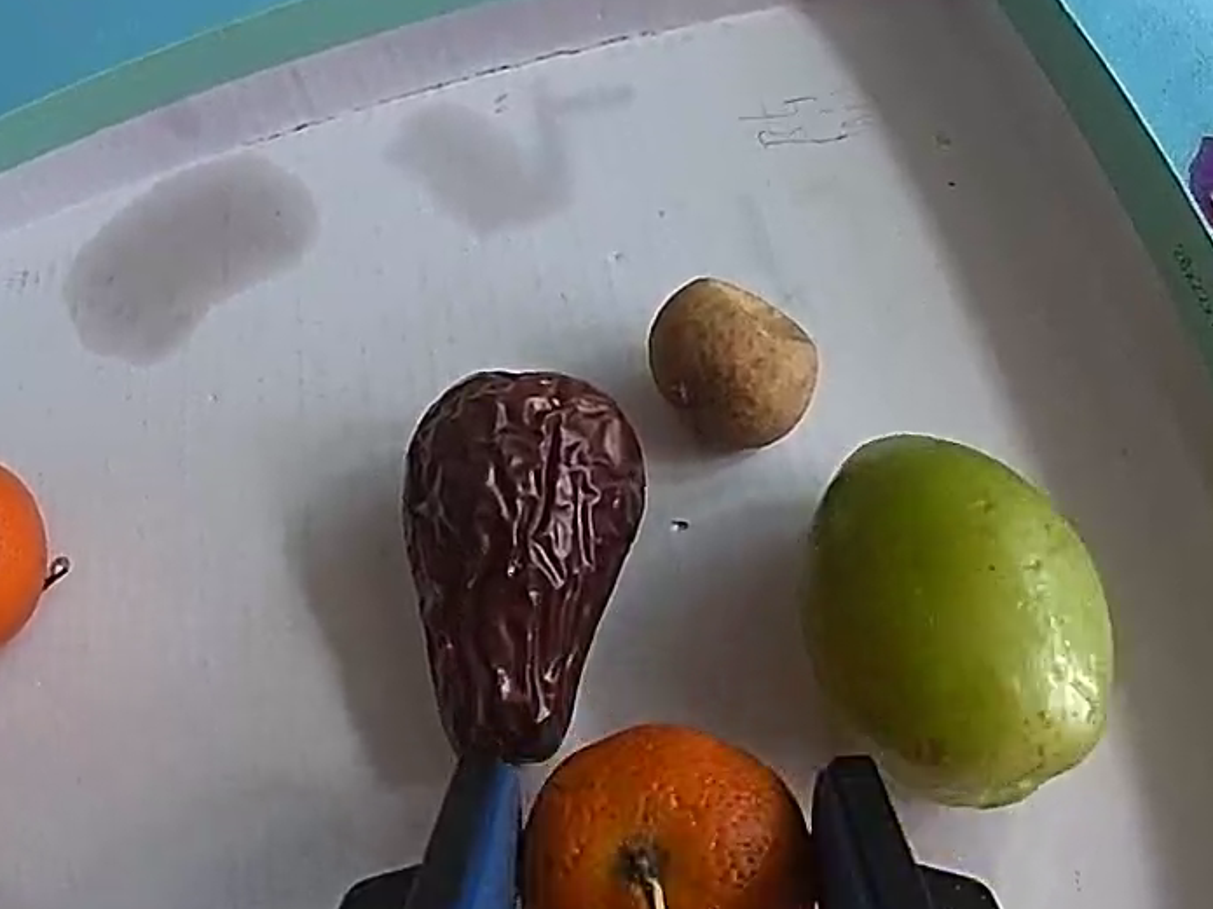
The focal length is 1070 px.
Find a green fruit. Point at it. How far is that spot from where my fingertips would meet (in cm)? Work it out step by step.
Where the fingertips would meet: pixel (663, 809), depth: about 12.9 cm
Green fruit: pixel (955, 609), depth: about 12.2 cm
Forward = object depth - fingertip depth = 12.2 - 12.9 = -0.7 cm
Right of the fingertips: about 3.4 cm
Down from the fingertips: about -2.5 cm
Straight-line distance = sqrt(forward^2 + right^2 + down^2) = sqrt((-0.7)^2 + 3.4^2 + (-2.5)^2) = 4.3 cm
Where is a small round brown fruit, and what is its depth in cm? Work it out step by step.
Position in the image: (732, 358)
Opposite edges: (667, 300), (793, 426)
Size in the image = sqrt((793 - 667)^2 + (426 - 300)^2) = 178 px
Physical size: about 2.7 cm
Depth = focal length * physical size / size in the image = 1070 * 2.7 / 178 = 16.2 cm
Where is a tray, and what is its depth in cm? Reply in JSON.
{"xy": [199, 287], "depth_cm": 20.1}
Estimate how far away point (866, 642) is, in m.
0.13
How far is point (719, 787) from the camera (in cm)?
11.4
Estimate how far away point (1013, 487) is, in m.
0.13
